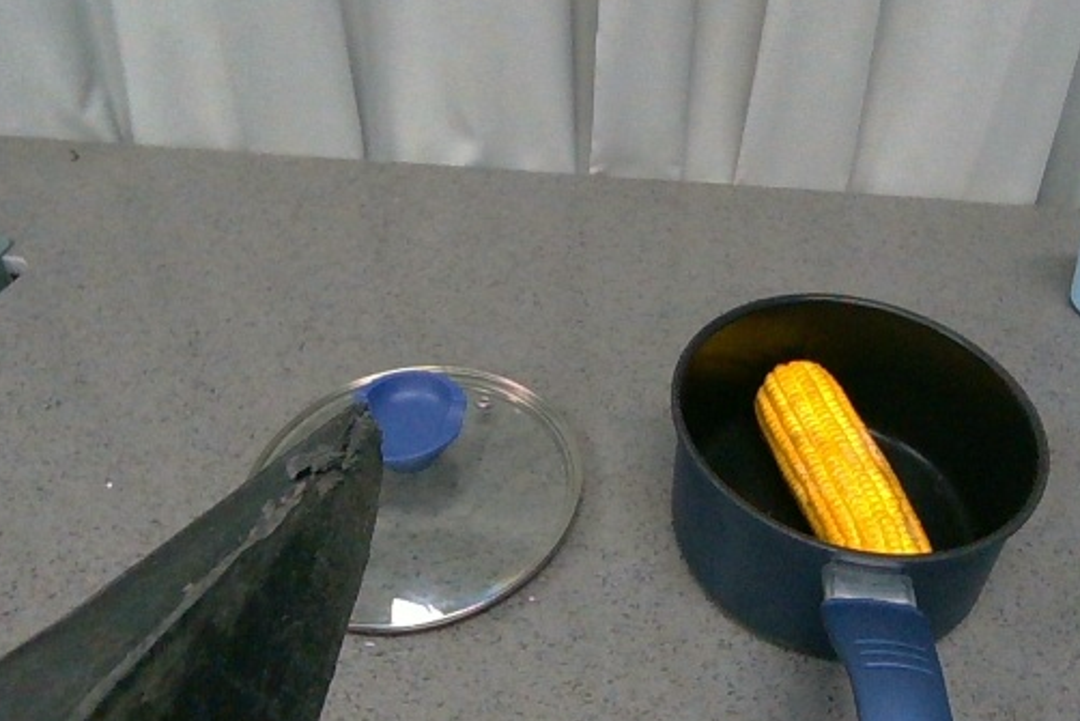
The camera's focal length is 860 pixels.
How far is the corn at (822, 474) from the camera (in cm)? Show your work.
Physical size ≈ 4.4 cm
Edges: (792, 491), (875, 447)
Size in pixels = √((875 - 792)² + (491 - 447)²) = 94 px
Distance from the camera = focal length × physical size / size in pixels = 860 × 4.4 / 94 = 40.3 cm
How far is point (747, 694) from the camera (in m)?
0.359
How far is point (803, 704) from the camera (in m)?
0.357
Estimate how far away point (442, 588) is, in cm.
39.0
